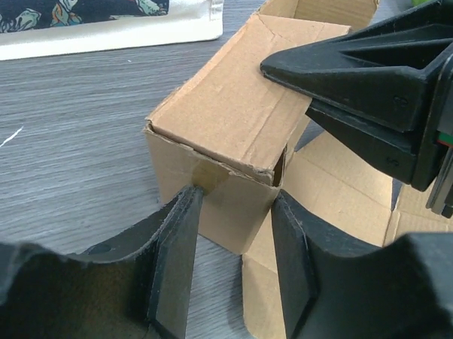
1. Check whether the bag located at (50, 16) sits less than 30 cm away from the jaw tips.
Yes.
2. Check whether the box located at (224, 132) sits less than 2 cm away from the jaw tips.
No.
